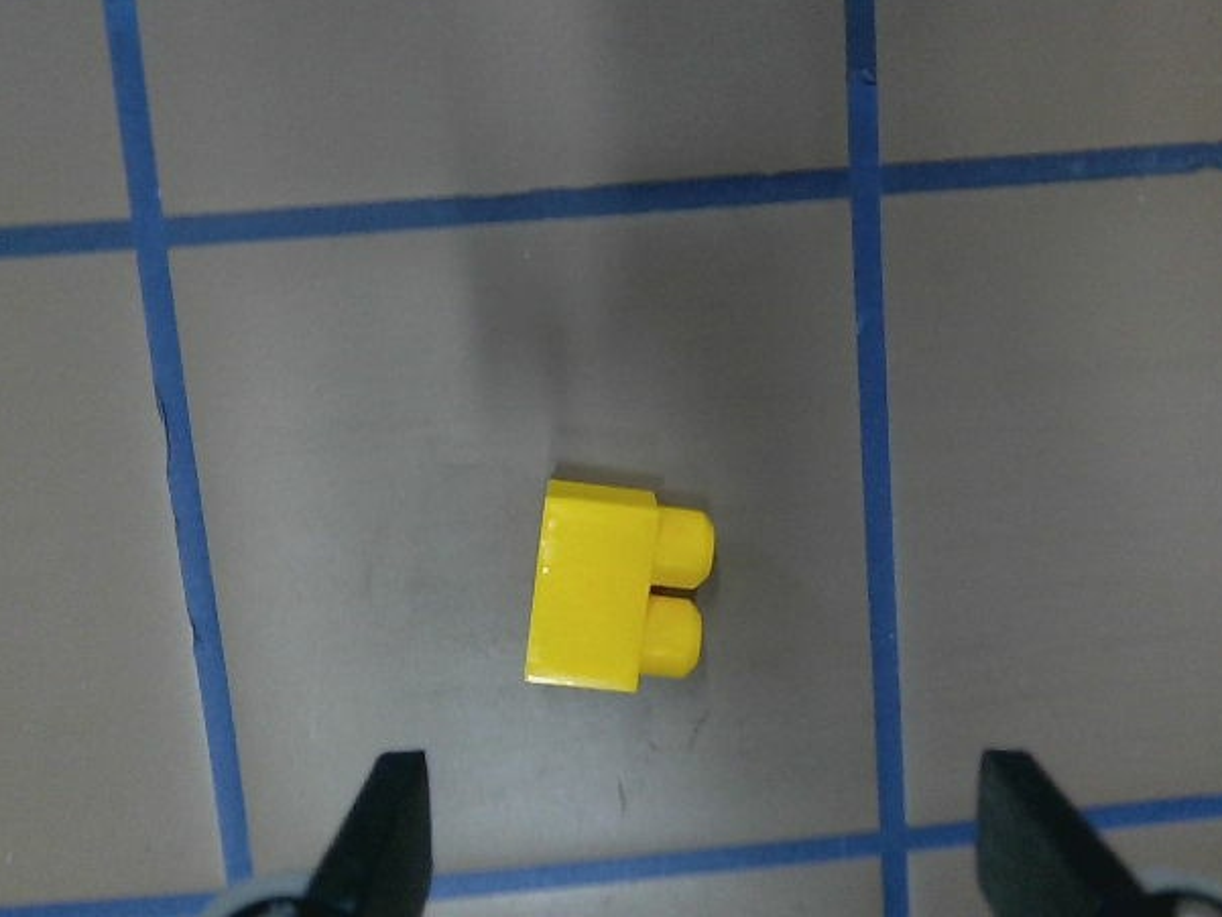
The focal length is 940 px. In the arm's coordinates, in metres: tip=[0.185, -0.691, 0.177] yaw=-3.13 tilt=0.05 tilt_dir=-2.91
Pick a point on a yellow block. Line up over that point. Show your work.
Yellow block: at (598, 633)
Going straight down, the gripper lands at: (658, 568)
Gap right in the image ~ -0.019 m
Gap up in the image ~ -0.020 m
Image right, in the arm's axes = (cos(yaw), sin(yaw)) = (cos(-3.13), sin(-3.13)) = (-1.000, -0.012)
Image up, in the arm's axes = (-sin(yaw), cos(yaw)) = (0.012, -1.000)
Move = gap right * image right + gap up * image up = -0.019 * (-1.000, -0.012) + (-0.020) * (0.012, -1.000) = (0.019, 0.020) m
Target = tip + move = (0.185, -0.691) + (0.019, 0.020) = (0.204, -0.671) m
Distance to move = sqrt(0.019**2 + 0.020**2) = 0.028 m
Lined up before moving (within 0.02 m)? 0.028 >= 0.02, so no
